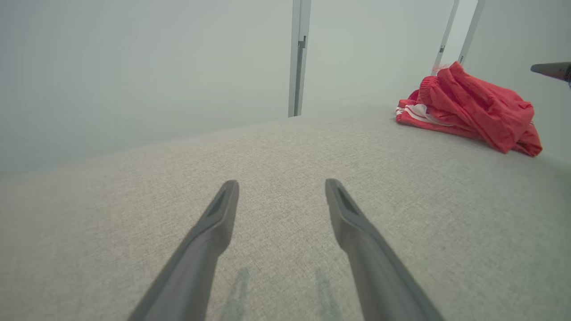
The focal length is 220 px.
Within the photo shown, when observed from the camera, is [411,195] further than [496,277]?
Yes

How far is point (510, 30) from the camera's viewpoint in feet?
2.948

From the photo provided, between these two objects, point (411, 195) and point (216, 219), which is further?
point (411, 195)

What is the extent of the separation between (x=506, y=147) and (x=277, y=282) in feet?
1.307

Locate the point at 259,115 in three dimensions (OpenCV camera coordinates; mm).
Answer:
(-85, -184, 719)

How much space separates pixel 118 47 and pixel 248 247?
21.60 inches

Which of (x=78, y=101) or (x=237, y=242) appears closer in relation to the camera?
(x=237, y=242)

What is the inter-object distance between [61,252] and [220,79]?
0.556 meters

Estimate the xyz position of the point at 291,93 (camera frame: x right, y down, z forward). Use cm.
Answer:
(2.3, -26.9, 75.9)

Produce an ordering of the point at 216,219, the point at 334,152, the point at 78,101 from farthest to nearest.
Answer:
the point at 78,101 > the point at 334,152 > the point at 216,219

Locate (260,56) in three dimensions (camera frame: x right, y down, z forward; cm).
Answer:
(-7.2, -33.7, 64.1)

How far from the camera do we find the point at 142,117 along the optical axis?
0.534 metres

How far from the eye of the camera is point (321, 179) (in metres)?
0.221

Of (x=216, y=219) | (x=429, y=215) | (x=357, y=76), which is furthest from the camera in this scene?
(x=357, y=76)

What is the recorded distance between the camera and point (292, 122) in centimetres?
38.1

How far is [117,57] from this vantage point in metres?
0.458

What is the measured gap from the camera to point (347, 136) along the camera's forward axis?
1.074 ft

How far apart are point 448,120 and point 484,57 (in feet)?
3.497

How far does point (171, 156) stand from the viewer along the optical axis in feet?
0.856

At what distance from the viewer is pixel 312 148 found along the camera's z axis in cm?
28.5

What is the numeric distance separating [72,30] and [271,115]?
0.512 meters

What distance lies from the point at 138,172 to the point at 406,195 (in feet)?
0.878

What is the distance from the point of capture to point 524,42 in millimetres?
859
